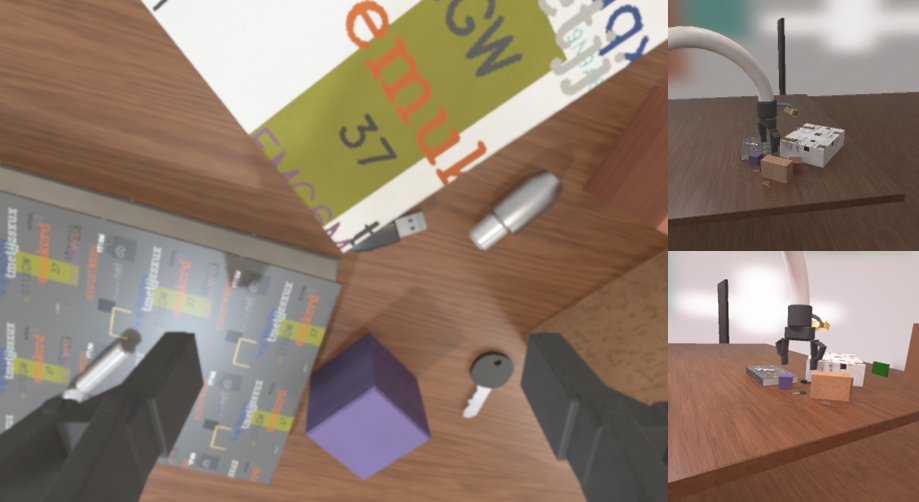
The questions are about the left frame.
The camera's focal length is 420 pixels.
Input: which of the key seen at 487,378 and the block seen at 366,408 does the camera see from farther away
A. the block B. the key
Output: B
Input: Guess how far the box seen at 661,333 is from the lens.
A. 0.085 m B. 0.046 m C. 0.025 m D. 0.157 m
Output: D
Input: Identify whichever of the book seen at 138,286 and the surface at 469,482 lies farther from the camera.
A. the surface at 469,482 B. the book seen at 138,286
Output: A
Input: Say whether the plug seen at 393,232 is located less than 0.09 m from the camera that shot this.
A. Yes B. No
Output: B
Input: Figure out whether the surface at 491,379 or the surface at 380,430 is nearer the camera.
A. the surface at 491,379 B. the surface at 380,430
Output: B
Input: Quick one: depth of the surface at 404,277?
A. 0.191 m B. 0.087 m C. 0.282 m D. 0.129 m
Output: A
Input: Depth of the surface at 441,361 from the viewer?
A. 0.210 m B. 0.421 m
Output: A
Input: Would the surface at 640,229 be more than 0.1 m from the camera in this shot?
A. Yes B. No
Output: A
